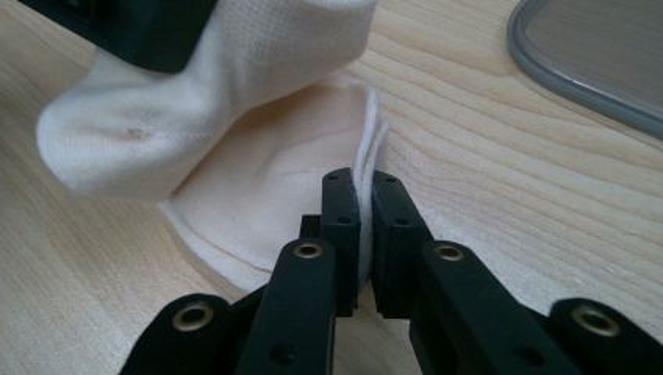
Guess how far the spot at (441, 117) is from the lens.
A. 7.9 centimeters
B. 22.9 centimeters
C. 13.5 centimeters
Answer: C.
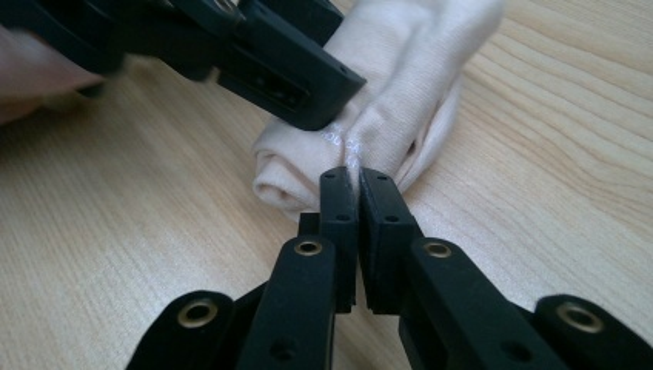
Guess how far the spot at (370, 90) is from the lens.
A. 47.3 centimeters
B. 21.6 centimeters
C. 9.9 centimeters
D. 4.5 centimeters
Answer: C.
